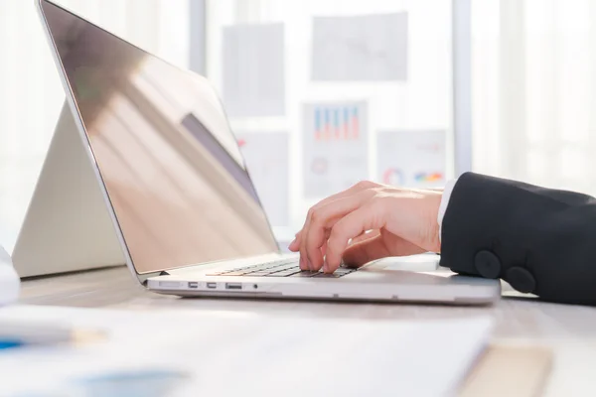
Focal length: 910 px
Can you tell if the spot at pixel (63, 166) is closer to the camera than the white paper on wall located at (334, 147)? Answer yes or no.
yes
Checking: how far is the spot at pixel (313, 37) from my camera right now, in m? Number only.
2.639
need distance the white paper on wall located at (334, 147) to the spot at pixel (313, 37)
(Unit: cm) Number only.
32.7
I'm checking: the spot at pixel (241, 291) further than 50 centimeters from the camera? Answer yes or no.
yes
